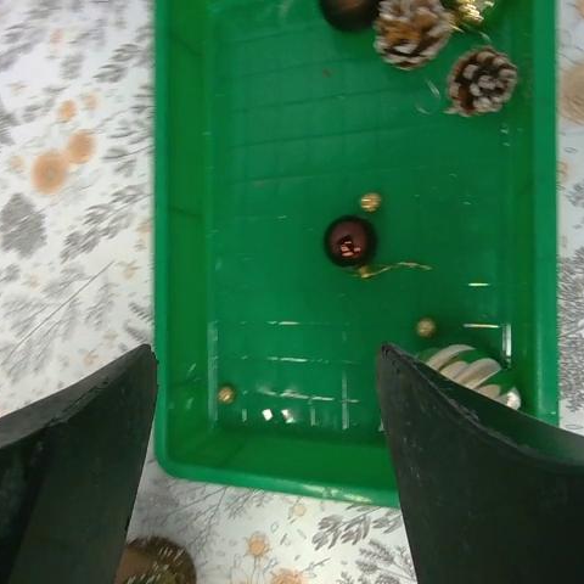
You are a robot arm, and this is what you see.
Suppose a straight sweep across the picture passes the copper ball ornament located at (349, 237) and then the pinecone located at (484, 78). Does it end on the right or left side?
right

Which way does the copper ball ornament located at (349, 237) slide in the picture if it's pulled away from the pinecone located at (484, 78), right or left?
left

